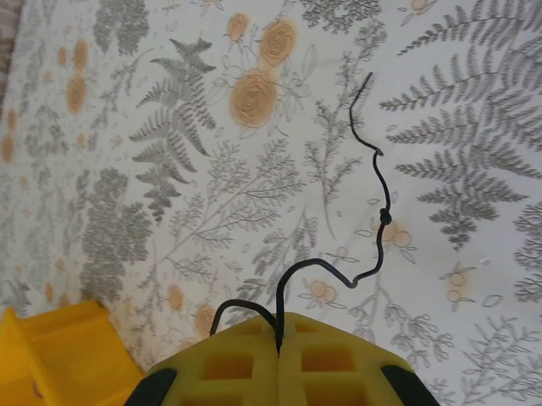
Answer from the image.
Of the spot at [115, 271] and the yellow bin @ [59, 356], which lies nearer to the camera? yellow bin @ [59, 356]
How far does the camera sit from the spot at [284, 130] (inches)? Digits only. 9
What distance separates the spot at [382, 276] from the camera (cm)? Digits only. 19
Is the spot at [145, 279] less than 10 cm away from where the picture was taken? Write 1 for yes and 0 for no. 0
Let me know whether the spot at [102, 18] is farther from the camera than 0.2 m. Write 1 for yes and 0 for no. 1
